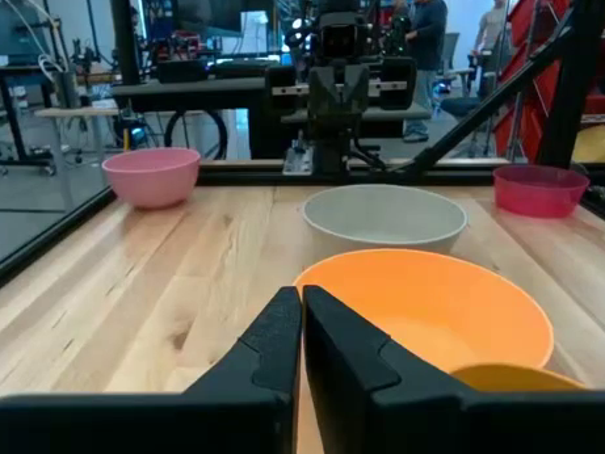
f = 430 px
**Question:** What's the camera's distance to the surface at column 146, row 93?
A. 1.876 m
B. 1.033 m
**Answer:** B.

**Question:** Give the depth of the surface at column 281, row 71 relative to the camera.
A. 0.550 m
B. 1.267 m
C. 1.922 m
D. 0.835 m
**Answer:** A.

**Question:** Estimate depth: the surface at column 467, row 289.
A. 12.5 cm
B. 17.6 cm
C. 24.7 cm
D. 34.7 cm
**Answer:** D.

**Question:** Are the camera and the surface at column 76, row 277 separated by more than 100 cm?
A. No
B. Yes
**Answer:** A.

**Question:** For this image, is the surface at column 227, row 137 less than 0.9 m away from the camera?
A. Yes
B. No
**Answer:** B.

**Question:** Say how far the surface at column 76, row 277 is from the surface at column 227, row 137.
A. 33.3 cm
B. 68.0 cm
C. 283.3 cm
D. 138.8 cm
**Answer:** D.

